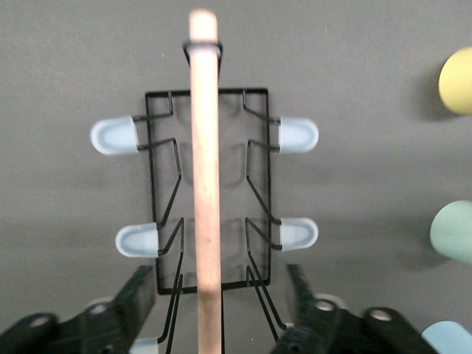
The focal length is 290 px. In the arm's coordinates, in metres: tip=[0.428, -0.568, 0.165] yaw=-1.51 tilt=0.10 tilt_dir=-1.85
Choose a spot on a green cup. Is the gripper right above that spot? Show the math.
Green cup: at (451, 226)
Going straight down, the gripper lands at: (220, 288)
Gap right in the image ≈ 0.277 m
Gap up in the image ≈ -0.019 m, after correcting for the viewing angle (in raw pixels, the point is above the landing spot)
Image right, in the arm's axes = (cos(yaw), sin(yaw)) = (cos(-1.51), sin(-1.51)) = (0.061, -0.998)
Image up, in the arm's axes = (-sin(yaw), cos(yaw)) = (0.998, 0.061)
Move = gap right · image right + gap up · image up = 0.277 · (0.061, -0.998) + (-0.019) · (0.998, 0.061) = (-0.002, -0.278) m
New position = tip + move = (0.428, -0.568) + (-0.002, -0.278) = (0.426, -0.846) m
Length of the move = √((-0.002)² + (-0.278)²) = 0.278 m
Lined up (within 0.02 m)? 0.278 ≥ 0.02, so no
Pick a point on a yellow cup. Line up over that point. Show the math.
Yellow cup: at (454, 85)
Going straight down, the gripper lands at: (220, 288)
Gap right in the image ≈ 0.271 m
Gap up in the image ≈ 0.144 m
Image right, in the arm's axes = (cos(yaw), sin(yaw)) = (cos(-1.51), sin(-1.51)) = (0.061, -0.998)
Image up, in the arm's axes = (-sin(yaw), cos(yaw)) = (0.998, 0.061)
Move = gap right · image right + gap up · image up = 0.271 · (0.061, -0.998) + 0.144 · (0.998, 0.061) = (0.160, -0.262) m
New position = tip + move = (0.428, -0.568) + (0.160, -0.262) = (0.588, -0.830) m
Length of the move = √(0.160² + (-0.262)²) = 0.307 m
Already lined up (within 0.02 m)? 0.307 ≥ 0.02, so no
